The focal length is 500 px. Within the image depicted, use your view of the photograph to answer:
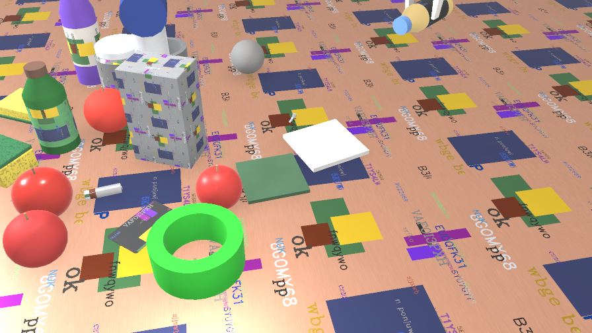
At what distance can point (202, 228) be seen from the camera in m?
0.646

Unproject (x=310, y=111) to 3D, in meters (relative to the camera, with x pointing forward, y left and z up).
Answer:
(0.908, -0.027, 0.100)

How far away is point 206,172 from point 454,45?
71.1cm

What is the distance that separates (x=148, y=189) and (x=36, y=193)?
0.150 metres

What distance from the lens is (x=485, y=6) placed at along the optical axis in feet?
4.304

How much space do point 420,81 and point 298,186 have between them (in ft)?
1.342

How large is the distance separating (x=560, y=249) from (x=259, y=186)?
414mm

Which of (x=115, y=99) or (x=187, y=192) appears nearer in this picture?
(x=187, y=192)

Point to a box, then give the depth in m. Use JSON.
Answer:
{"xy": [163, 108], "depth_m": 0.713}

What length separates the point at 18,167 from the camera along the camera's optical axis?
74.2 cm

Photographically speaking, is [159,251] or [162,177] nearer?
[159,251]

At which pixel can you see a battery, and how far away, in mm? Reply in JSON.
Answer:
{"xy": [103, 191], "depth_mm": 715}

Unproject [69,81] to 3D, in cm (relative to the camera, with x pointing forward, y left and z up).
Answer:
(98.3, 44.3, 16.6)

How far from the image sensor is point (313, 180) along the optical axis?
0.757m

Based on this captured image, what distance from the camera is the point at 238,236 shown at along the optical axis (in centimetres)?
60.0

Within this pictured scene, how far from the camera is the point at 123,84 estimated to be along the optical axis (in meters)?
0.706

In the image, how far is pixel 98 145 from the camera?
0.820 meters

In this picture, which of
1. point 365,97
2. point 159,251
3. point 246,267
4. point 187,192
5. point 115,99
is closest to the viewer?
point 159,251

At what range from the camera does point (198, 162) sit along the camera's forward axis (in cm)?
78.8

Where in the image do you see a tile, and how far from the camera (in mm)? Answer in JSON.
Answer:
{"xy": [271, 178], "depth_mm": 750}
